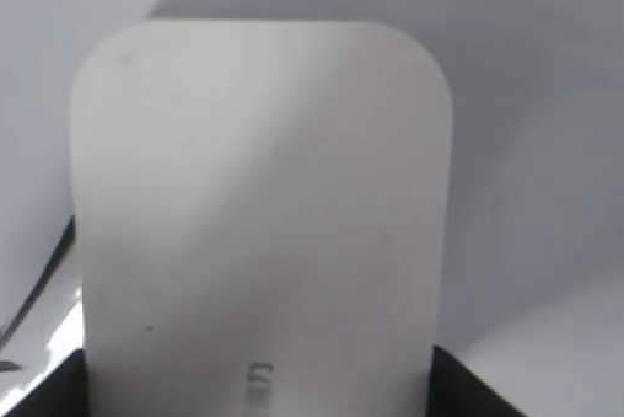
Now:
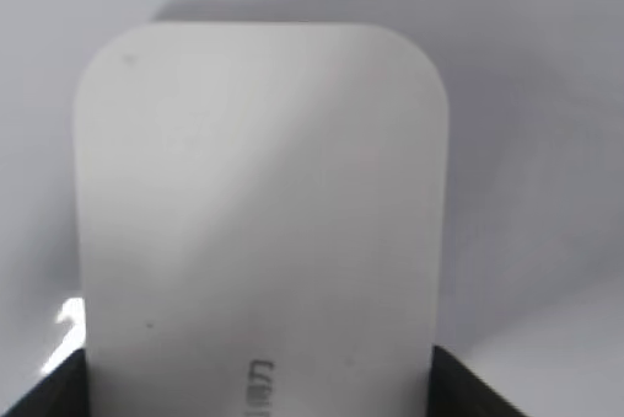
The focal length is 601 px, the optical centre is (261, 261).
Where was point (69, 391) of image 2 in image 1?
on the gripper
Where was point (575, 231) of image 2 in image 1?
[473, 158]
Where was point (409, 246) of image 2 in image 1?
[262, 169]
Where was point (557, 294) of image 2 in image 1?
[460, 224]
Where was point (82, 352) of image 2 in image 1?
on the gripper
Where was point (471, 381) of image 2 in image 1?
on the gripper
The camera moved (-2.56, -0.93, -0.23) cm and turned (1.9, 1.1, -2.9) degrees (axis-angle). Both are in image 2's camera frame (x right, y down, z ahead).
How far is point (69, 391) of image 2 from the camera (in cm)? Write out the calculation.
Match in image 1: it moves with the camera, so can't triangulate
Depth by eye ≈ 9.7 cm
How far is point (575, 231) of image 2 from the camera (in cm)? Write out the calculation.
Match in image 1: (473, 158)
Lens distortion: small
Without the rotation = (473, 158) rotated by (-1.9, -1.1, 2.9) degrees = (464, 189)
Disparity in x = 464 − 575 = -111 px
Pixels from centre = 464 − 261 = 203 px
Depth = (focal length × move right − pixels from centre × move ahead) ÷ disparity = (601 × (-2.56) − 203 × (-0.23)) ÷ (-111) = (-1538.56 − (-46.69)) ÷ (-111) = -1491.87 ÷ (-111) = 13.4 cm
